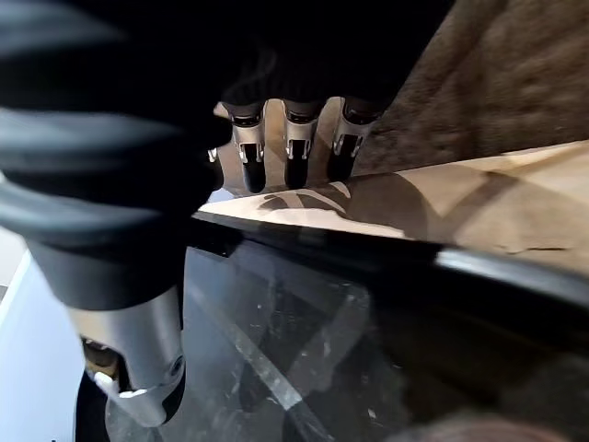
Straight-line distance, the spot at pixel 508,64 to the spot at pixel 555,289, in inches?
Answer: 2.8 inches
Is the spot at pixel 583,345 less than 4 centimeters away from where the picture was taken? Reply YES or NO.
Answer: NO
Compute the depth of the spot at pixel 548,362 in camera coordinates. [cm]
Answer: 7.7 centimeters
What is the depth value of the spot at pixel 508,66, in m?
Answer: 0.093 meters
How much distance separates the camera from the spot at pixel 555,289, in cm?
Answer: 7.3 centimeters
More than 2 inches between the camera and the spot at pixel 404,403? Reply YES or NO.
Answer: YES
